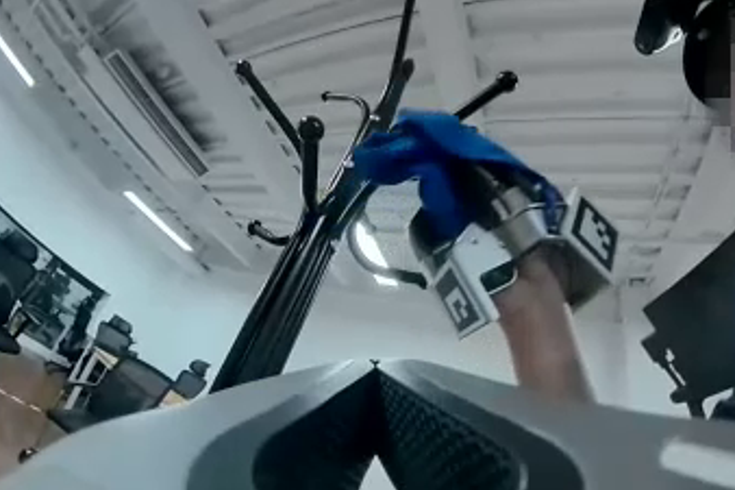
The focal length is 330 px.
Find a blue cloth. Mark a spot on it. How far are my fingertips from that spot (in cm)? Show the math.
Where the fingertips would meet: at (391, 347), depth ≈ 11.0 cm
Blue cloth: at (429, 144), depth ≈ 28.9 cm
Ahead = object depth - fingertip depth = 28.9 - 11.0 = 17.9 cm
Right of the fingertips ≈ 4.6 cm
Down from the fingertips ≈ -10.1 cm
Straight-line distance = sqrt(ahead^2 + right^2 + down^2) = sqrt(17.9^2 + 4.6^2 + (-10.1)^2) = 21.1 cm
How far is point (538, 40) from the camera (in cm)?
153.9
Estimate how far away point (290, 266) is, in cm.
29.8
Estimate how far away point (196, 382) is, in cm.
316.9
